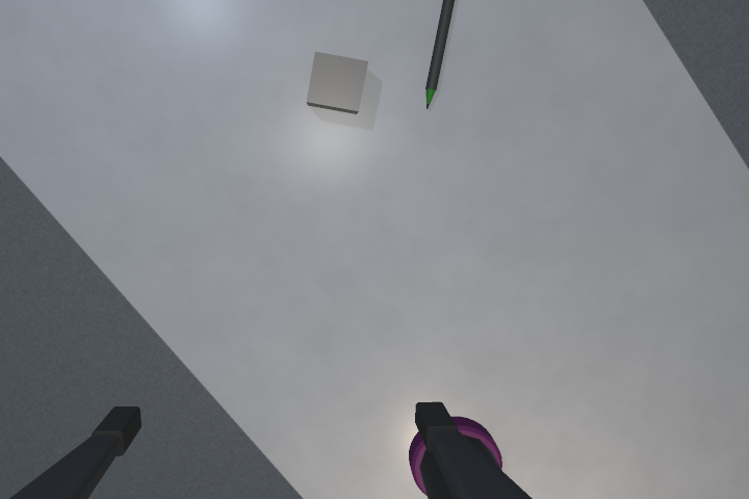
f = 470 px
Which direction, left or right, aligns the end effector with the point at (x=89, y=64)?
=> Left
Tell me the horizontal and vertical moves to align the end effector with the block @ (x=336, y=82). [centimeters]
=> Right 3.3 cm, up 14.9 cm
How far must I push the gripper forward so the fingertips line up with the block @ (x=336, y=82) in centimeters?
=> 27.2 cm
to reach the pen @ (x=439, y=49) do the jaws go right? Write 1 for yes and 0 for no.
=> 1
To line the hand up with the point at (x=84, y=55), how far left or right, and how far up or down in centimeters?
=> Left 19.2 cm, up 18.0 cm
